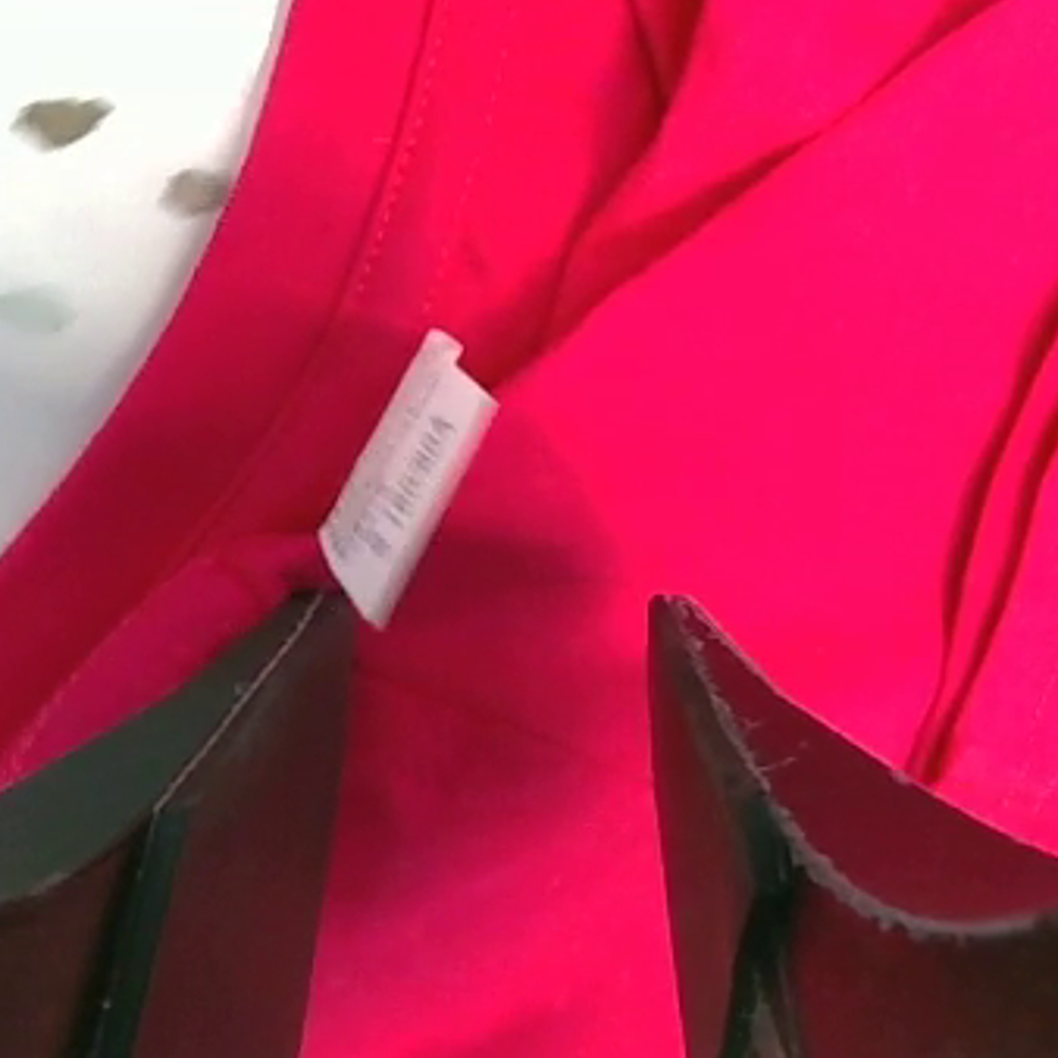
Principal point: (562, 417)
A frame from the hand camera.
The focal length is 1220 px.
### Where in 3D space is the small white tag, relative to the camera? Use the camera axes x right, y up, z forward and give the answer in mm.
(-14, -4, 126)

